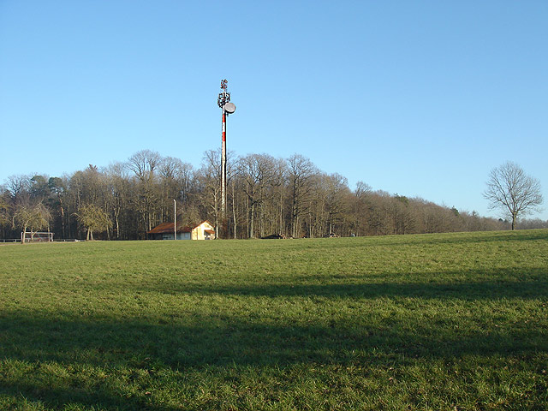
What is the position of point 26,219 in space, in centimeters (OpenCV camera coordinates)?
(-4329, 248, 6812)

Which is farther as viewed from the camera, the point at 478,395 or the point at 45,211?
the point at 45,211

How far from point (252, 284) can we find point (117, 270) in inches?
330

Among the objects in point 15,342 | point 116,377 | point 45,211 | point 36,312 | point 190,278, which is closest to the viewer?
point 116,377

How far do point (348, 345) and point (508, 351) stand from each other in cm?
223

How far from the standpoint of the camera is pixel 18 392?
499 cm

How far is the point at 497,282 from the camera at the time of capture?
10.6 metres

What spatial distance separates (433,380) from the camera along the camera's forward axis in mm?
4691

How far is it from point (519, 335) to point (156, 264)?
16.6 m

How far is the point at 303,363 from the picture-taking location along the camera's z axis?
5.41m

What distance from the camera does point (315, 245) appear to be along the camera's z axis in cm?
2850

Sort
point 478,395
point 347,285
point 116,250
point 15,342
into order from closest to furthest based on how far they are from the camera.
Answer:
1. point 478,395
2. point 15,342
3. point 347,285
4. point 116,250

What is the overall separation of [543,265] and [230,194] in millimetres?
66433

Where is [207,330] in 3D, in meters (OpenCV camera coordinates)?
(-1.26, 2.36, 7.37)

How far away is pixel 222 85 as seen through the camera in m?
69.7

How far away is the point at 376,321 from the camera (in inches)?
292

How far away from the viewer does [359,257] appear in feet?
60.3

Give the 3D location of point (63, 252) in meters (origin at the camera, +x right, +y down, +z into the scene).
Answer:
(-16.85, 3.74, 31.17)

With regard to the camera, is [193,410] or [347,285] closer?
[193,410]

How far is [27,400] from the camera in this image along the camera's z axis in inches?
187

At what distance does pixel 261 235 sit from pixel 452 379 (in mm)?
71614

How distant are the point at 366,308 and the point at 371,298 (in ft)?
3.70

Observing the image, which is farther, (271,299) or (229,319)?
(271,299)
